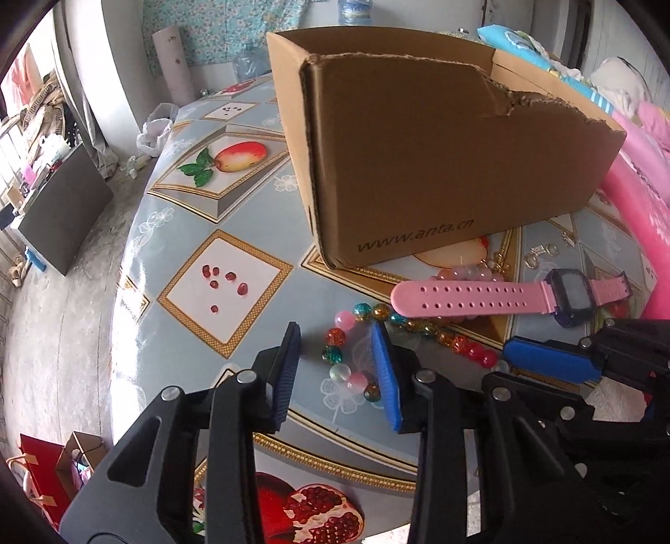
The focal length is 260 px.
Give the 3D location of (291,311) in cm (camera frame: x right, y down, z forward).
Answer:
(-2.5, 2.5, 13.9)

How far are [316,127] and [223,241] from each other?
4.70 inches

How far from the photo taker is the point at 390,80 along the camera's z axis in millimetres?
62

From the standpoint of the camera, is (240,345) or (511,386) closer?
(511,386)

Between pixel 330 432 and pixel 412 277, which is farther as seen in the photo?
pixel 412 277

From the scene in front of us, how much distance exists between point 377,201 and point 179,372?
0.138 metres

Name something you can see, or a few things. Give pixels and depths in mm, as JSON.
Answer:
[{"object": "cardboard box", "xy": [440, 168], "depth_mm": 99}, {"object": "pink watch", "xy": [503, 293], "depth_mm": 125}]

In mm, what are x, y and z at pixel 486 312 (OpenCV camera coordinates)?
(81, 25, 121)

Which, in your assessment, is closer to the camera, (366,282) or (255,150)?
(366,282)

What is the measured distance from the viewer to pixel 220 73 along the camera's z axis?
1419mm

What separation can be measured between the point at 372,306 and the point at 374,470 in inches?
3.45

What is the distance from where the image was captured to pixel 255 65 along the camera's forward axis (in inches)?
53.76

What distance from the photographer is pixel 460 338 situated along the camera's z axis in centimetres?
12.3

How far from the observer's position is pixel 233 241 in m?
0.166

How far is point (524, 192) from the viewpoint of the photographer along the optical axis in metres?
0.129

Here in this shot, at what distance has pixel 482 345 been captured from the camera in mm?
122

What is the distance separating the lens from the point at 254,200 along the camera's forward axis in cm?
18.8

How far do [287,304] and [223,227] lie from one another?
0.082 metres
